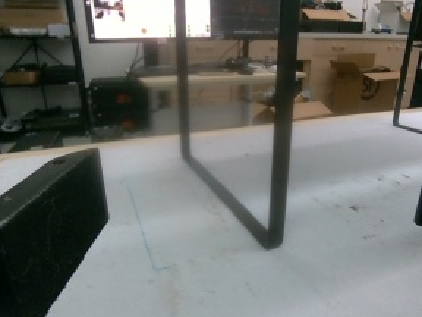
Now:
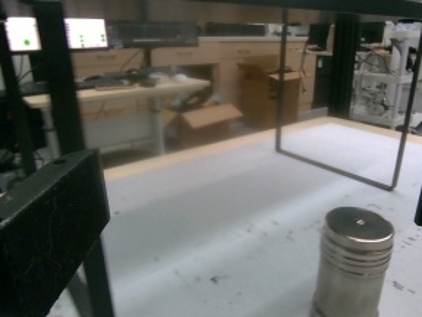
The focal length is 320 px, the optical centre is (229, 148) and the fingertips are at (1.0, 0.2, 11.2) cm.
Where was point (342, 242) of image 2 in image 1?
out of view
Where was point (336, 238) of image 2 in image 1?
out of view
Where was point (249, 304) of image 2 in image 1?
[394, 229]
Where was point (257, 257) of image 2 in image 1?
[393, 198]
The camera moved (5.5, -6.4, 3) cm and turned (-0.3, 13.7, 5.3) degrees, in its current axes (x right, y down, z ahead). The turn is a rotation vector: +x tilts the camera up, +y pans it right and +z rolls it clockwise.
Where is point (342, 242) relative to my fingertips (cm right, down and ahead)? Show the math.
In image 1: out of view, so can't triangulate
Depth ≈ 18.2 cm
Right of the camera = (x - centre x) * depth / focal length = (342 - 229) * 18.2 / 320 = 6.4 cm
Down from the camera = (y - centre y) * depth / focal length = (242 - 148) * 18.2 / 320 = 5.3 cm
Offset = (right, down, depth) - fingertips = (6.4, 5.3, 18.2) - (1.0, 0.2, 11.2) = (5.4, 5.1, 7.0) cm
Between the fingers? no
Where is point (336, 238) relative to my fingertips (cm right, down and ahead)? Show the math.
In image 1: out of view, so can't triangulate
Depth ≈ 18.4 cm
Right of the camera = (x - centre x) * depth / focal length = (336 - 229) * 18.4 / 320 = 6.2 cm
Down from the camera = (y - centre y) * depth / focal length = (238 - 148) * 18.4 / 320 = 5.2 cm
Offset = (right, down, depth) - fingertips = (6.2, 5.2, 18.4) - (1.0, 0.2, 11.2) = (5.2, 5.0, 7.2) cm
Between the fingers? no
